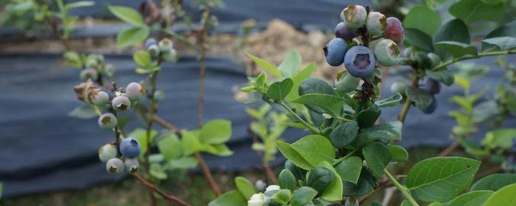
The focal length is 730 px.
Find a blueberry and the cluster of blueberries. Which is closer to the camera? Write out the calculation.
Blueberry: at (360, 62), depth: about 31.8 cm
Cluster of blueberries: at (111, 123), depth: about 40.4 cm
Comparison: 31.8 < 40.4
Closer: blueberry
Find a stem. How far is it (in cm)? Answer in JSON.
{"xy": [300, 119], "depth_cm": 37.0}
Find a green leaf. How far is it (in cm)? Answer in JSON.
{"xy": [441, 177], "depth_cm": 34.3}
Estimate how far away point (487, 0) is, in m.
0.418
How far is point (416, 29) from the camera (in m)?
0.441
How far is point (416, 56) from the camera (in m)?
0.440
